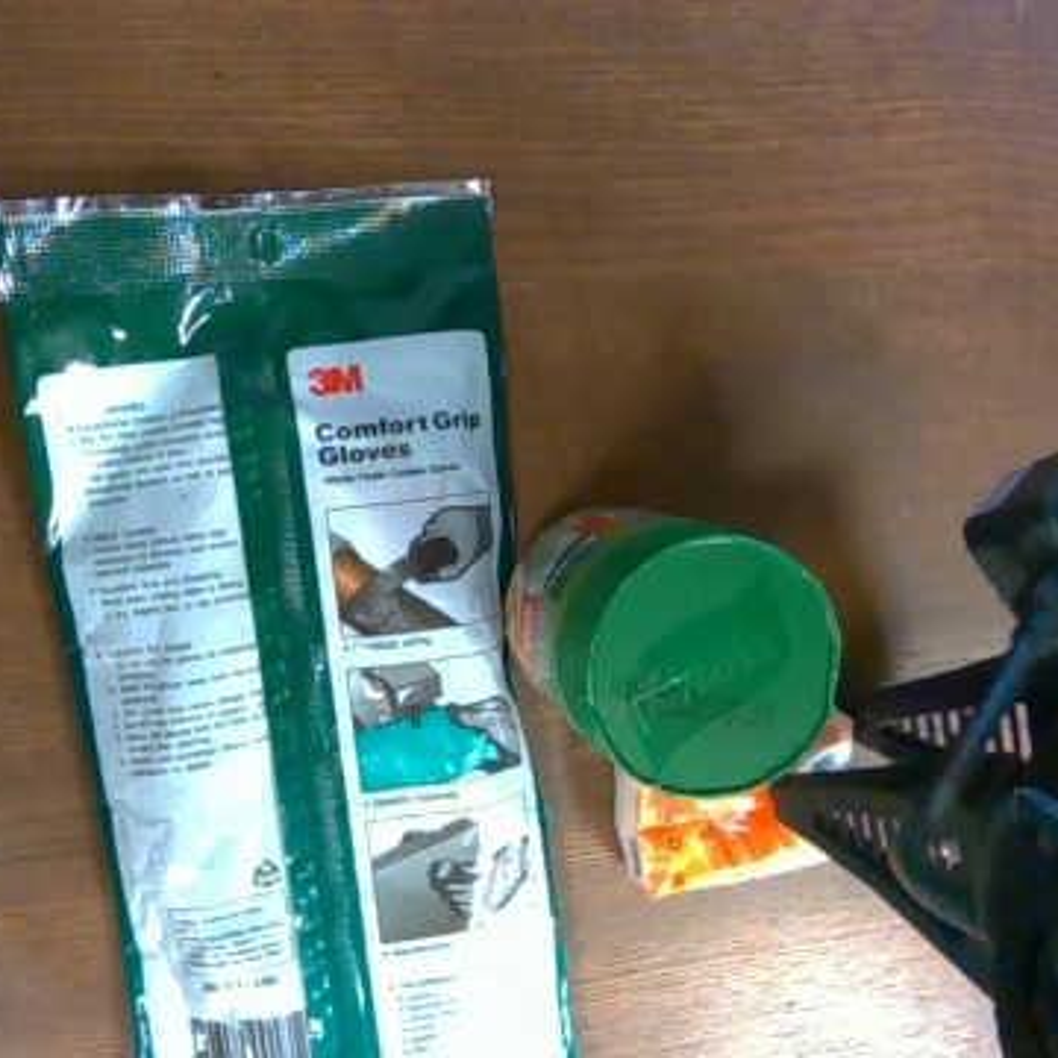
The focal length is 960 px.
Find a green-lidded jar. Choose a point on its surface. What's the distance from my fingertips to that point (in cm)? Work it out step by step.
Where the fingertips would meet: at (441, 868), depth ≈ 9.5 cm
Green-lidded jar: at (689, 648), depth ≈ 22.6 cm
Forward = object depth - fingertip depth = 22.6 - 9.5 = 13.1 cm
Right of the fingertips ≈ 5.7 cm
Down from the fingertips ≈ -0.6 cm
Straight-line distance = √(forward² + right² + down²) = √(13.1² + 5.7² + (-0.6)²) = 14.3 cm
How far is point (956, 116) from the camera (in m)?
0.315
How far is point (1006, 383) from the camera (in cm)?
32.7
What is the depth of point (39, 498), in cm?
26.6
